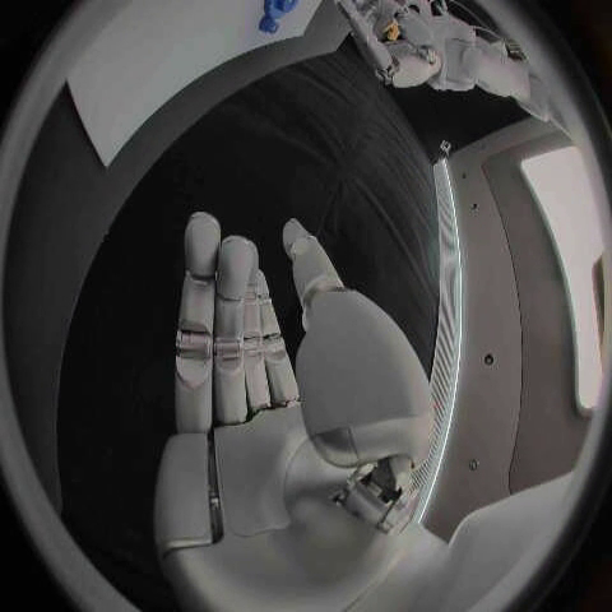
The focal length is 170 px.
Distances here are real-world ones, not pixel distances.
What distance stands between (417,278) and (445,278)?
0.682 meters

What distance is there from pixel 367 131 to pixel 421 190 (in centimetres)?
93.0

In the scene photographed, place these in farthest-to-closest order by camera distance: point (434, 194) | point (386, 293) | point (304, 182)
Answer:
1. point (434, 194)
2. point (386, 293)
3. point (304, 182)

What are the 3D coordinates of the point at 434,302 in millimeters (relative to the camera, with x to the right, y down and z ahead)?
(1270, -18, 1343)

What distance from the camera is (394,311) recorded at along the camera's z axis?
97.5cm

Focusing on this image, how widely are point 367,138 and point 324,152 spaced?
1.942 feet

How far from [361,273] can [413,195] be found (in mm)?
1175

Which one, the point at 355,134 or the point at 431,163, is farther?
the point at 431,163

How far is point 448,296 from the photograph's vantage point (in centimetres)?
138.4

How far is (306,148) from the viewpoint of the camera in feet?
2.393

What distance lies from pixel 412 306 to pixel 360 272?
0.591 m

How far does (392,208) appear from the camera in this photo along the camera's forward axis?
1071 mm

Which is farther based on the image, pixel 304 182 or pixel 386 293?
pixel 386 293

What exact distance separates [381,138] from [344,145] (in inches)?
25.77

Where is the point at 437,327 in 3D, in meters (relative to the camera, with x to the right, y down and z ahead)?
(1.294, 0.166, 1.308)

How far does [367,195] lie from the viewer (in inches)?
36.87

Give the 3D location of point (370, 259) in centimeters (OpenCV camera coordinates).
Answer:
(38.7, -20.3, 89.3)

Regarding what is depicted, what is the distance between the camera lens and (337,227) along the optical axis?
0.787 m

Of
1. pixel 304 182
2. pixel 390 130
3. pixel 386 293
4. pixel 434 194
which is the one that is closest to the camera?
pixel 304 182

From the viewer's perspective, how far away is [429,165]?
6.309 feet

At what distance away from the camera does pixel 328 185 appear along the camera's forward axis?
782 mm

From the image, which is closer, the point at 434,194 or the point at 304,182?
the point at 304,182

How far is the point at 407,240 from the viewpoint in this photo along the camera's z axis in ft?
3.750
